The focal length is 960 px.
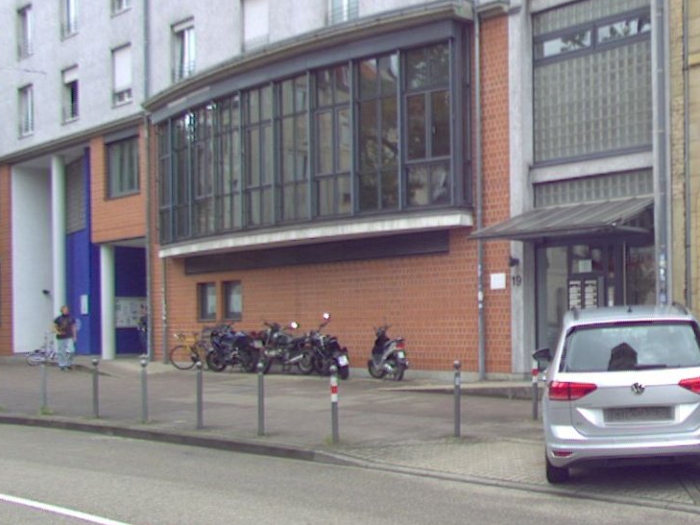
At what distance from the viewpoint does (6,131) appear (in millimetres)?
38533

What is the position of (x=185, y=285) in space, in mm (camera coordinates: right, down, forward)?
(-4373, 656, 28112)

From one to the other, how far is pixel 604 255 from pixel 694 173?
8.06 ft

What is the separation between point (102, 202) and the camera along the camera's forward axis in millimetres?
32383

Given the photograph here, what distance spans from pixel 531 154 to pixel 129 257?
19.5 m

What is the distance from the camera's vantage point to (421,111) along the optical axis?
23947 millimetres

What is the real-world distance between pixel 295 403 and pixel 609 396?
9957 mm

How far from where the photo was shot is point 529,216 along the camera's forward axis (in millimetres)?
18079

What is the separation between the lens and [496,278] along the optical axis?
61.2 feet

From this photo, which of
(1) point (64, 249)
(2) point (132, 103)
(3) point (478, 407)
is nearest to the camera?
(3) point (478, 407)

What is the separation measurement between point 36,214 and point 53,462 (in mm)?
27959

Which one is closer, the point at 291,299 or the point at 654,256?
the point at 654,256

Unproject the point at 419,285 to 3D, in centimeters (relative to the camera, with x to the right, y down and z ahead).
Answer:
(150, 47, 2048)

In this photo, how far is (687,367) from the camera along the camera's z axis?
8114mm

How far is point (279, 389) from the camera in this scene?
804 inches

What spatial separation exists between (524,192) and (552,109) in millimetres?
1633

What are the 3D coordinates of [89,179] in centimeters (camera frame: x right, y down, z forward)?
(-824, -260, 3399)

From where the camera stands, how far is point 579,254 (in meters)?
19.4

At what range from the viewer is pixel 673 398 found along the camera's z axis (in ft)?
26.3

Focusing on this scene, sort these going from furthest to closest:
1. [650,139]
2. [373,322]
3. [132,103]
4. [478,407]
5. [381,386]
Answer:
[132,103] > [373,322] > [381,386] > [650,139] > [478,407]

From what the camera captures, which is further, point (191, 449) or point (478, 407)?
point (478, 407)

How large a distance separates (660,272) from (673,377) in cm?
793

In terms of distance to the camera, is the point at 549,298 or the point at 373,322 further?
the point at 373,322
